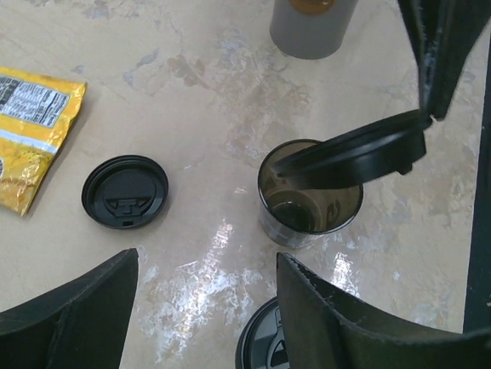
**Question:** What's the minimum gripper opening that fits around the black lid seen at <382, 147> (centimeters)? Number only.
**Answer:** 2.5

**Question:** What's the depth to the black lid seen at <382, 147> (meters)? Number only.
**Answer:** 0.152

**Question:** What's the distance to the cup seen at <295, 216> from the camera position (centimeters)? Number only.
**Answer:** 36.5

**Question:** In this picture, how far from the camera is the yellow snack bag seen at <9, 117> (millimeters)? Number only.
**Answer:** 380

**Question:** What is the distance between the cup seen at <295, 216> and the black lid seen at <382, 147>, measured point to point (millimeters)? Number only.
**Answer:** 216

